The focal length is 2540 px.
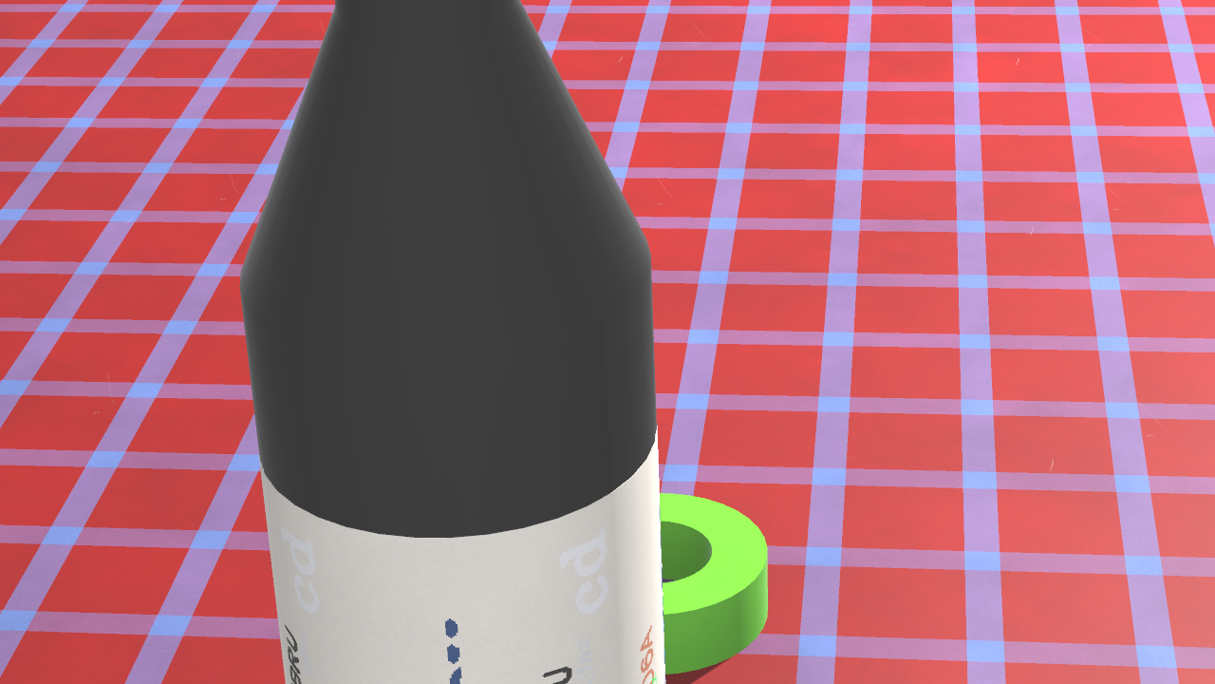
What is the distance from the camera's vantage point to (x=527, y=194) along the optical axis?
17.31 inches

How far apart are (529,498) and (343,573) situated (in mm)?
39

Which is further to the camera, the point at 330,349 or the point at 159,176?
the point at 159,176

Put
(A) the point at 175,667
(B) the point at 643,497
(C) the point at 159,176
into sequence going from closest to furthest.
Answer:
(B) the point at 643,497, (A) the point at 175,667, (C) the point at 159,176

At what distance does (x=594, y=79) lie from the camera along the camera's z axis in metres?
1.054

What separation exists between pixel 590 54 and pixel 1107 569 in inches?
17.25

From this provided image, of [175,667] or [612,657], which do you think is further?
[175,667]

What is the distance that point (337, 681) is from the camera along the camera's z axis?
47.7 cm

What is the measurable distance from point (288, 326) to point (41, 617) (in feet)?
0.962

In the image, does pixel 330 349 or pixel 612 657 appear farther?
pixel 612 657

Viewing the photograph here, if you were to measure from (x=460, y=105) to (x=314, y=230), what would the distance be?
3.4 centimetres

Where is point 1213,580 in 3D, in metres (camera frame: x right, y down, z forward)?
(0.168, 0.066, 0.703)

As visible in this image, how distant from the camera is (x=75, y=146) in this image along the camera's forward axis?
3.317ft

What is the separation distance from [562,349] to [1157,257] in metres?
0.485

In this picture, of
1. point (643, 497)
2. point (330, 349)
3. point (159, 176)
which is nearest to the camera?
point (330, 349)

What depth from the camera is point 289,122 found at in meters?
1.026

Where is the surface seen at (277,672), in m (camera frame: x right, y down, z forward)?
(-0.088, 0.088, 0.682)

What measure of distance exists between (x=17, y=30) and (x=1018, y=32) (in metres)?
0.440

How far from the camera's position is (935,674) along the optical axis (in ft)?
2.196

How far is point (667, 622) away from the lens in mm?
666

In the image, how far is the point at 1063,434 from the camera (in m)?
0.778

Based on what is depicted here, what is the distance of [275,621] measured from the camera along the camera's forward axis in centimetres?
70.3

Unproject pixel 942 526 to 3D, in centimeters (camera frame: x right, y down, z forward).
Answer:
(9.7, 5.3, 73.4)
